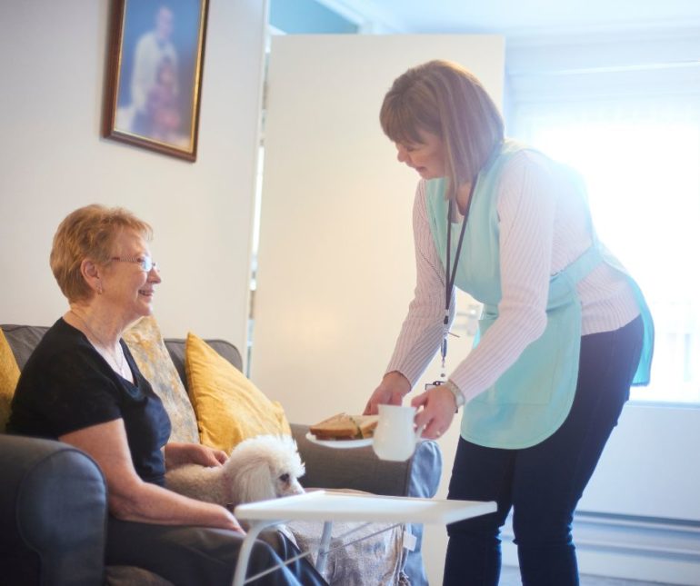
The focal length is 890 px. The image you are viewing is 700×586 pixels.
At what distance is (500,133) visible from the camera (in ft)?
5.08

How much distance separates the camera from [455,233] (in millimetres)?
1609

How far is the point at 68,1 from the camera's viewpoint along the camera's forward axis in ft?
8.18

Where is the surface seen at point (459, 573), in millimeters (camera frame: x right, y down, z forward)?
(193, 494, 1561)

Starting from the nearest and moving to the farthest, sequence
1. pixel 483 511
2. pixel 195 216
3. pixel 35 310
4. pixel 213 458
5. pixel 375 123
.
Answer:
pixel 483 511 < pixel 213 458 < pixel 35 310 < pixel 195 216 < pixel 375 123

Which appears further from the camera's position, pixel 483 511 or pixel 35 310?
pixel 35 310

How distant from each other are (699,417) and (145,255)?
291cm

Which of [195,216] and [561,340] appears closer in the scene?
[561,340]

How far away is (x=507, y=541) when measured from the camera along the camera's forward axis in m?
4.07

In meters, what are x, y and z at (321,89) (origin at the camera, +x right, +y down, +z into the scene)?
(-0.12, -0.85, 3.69)

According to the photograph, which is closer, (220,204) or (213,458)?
(213,458)

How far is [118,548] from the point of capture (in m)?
1.60

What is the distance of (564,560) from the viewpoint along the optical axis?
145cm

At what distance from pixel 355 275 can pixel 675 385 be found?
164 centimetres

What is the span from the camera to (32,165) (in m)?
2.41

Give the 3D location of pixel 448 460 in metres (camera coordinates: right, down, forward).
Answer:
(0.40, 0.67, 3.56)

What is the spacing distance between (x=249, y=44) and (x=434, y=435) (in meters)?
2.41

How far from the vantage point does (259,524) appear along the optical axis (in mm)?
1238

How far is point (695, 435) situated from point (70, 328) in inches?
121

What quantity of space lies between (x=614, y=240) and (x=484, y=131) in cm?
291

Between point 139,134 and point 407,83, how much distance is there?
148 centimetres

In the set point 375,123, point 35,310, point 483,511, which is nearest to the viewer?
point 483,511

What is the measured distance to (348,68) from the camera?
145 inches
